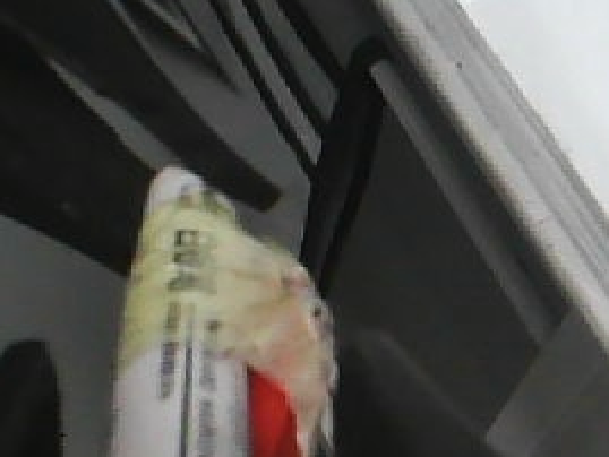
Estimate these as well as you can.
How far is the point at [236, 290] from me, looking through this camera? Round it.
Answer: 0.13 metres
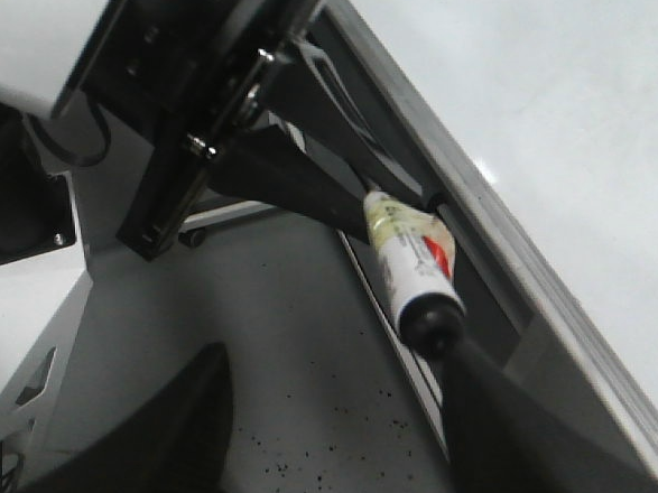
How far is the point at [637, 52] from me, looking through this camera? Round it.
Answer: 0.29 metres
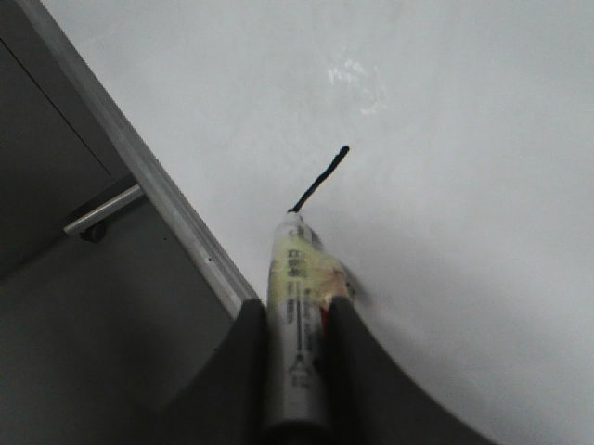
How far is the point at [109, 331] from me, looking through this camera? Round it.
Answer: 1.14 metres
